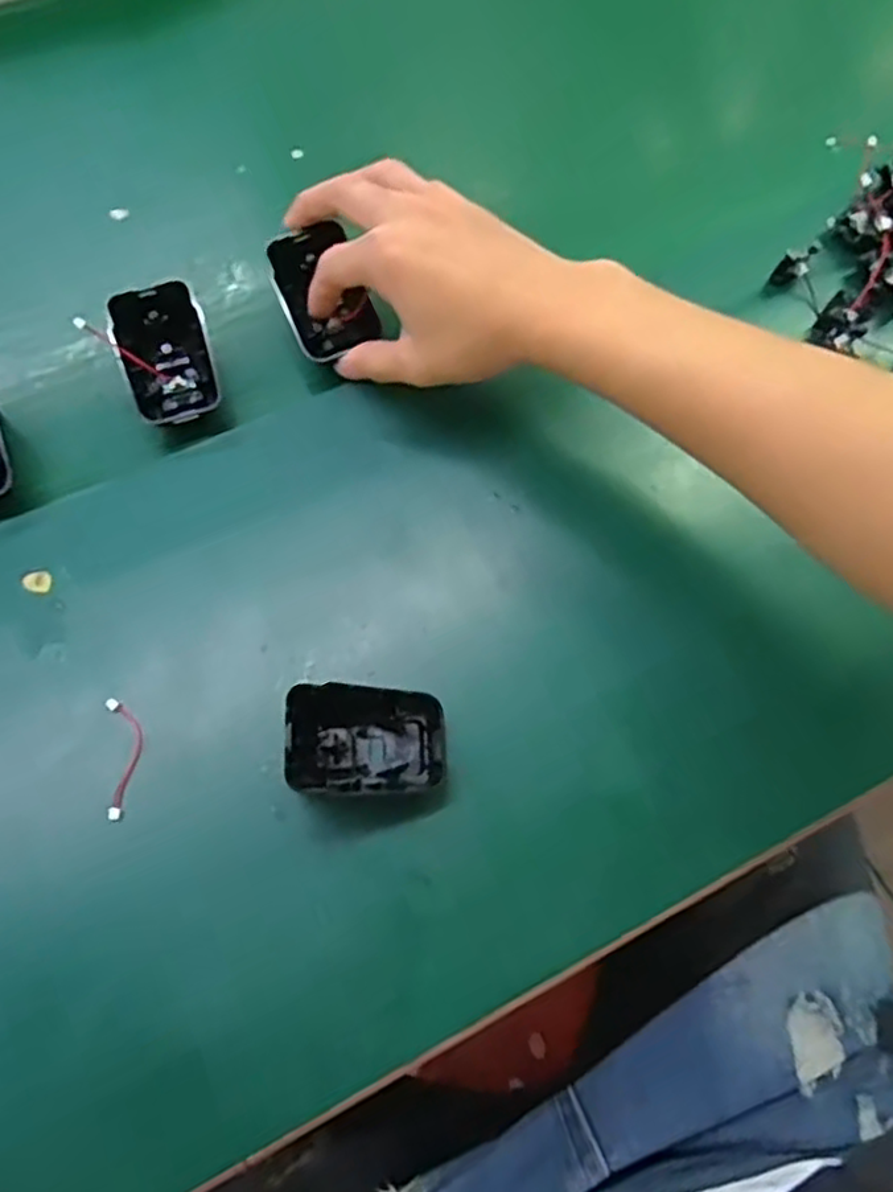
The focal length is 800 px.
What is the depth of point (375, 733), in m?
0.315
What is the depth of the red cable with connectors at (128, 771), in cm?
34.9
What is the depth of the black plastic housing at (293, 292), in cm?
42.5
